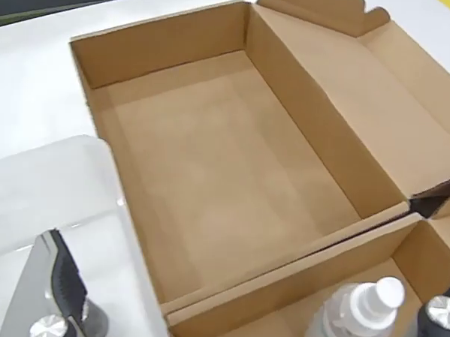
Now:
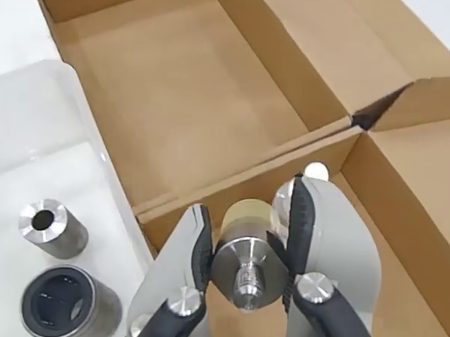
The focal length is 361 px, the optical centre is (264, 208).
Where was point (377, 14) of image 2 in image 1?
[420, 82]
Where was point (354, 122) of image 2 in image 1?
[413, 208]
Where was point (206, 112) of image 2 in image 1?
[243, 185]
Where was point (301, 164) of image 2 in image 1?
[352, 254]
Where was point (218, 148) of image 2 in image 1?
[255, 226]
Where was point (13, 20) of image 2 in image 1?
[51, 84]
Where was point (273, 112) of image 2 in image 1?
[314, 187]
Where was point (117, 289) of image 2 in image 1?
out of view
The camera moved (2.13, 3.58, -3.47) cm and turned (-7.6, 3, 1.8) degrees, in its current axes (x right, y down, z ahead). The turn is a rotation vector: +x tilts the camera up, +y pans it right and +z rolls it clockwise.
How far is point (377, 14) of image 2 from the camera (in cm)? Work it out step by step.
In image 1: (420, 82)
Lens distortion: too large to triangulate
Estimated depth: about 51.0 cm
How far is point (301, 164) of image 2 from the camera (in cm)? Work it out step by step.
In image 1: (352, 254)
Lens distortion: small
Corrected for the turn = (352, 254) rotated by (7.6, -3, -1.8) degrees = (332, 203)
Disparity in y = 203 - 164 = 39 px
Pixels from centre = 203 - 208 = -5 px
Depth = (focal length * move down - pixels from centre * move ahead) / disparity = (361 * 3.58 - (-5) * (-3.47)) / 39 = (1292.38 - 17.35) / 39 = 1275.03 / 39 = 32.7 cm
